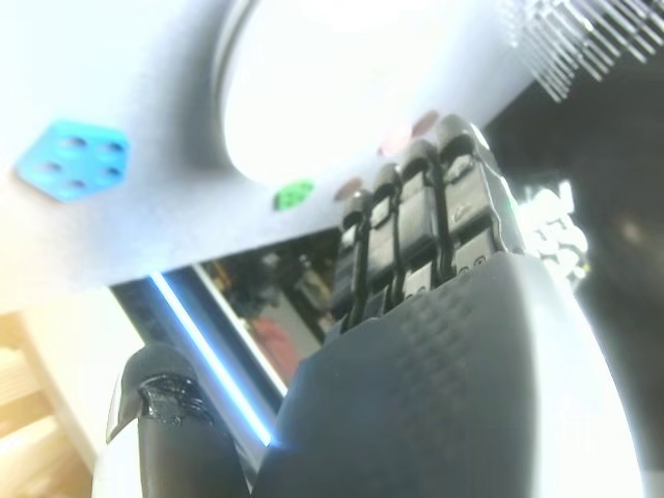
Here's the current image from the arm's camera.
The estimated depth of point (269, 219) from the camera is 0.425 meters.
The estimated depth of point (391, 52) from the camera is 0.260 meters.
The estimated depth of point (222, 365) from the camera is 0.485 meters.
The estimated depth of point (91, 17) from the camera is 0.134 meters.
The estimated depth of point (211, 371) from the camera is 0.476 meters.
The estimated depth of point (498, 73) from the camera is 0.528 meters.
